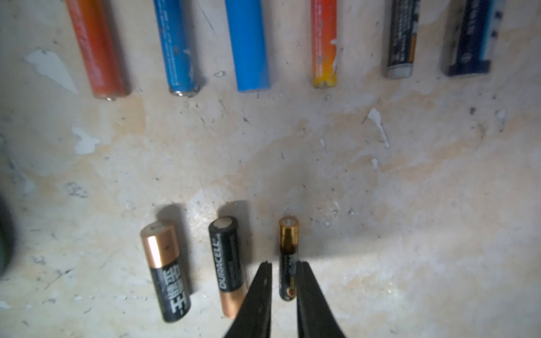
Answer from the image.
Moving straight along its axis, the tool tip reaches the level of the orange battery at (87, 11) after 1.9 cm.
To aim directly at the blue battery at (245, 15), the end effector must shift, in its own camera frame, up.
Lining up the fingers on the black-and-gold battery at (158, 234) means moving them 5.4 cm to the left and 2.4 cm up.
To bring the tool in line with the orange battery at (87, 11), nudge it left.
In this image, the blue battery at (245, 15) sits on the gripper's left.
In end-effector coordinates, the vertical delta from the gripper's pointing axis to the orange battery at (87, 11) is 10.3 cm up.
